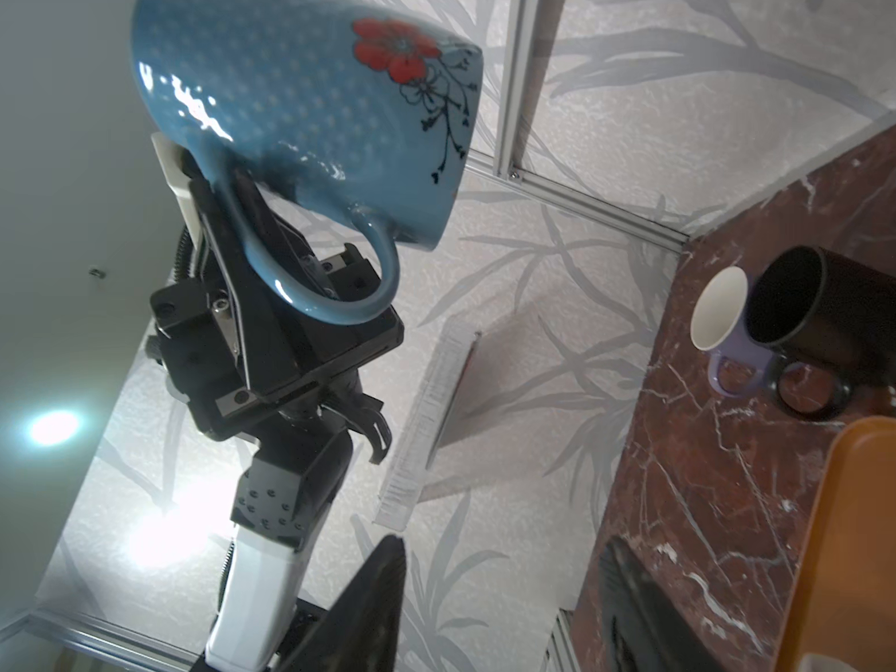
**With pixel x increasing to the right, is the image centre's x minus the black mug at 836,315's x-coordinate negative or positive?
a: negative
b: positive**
a

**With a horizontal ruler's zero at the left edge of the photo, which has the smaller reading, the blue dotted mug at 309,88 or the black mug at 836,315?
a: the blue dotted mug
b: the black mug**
a

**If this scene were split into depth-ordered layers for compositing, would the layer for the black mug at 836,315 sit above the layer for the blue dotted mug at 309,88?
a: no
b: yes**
a

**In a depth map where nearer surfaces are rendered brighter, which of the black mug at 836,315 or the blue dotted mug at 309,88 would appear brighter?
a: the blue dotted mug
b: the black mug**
a

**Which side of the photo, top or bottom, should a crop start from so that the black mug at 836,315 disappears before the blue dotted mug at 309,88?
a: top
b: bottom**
b

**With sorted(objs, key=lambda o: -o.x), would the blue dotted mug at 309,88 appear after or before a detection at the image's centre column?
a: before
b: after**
b

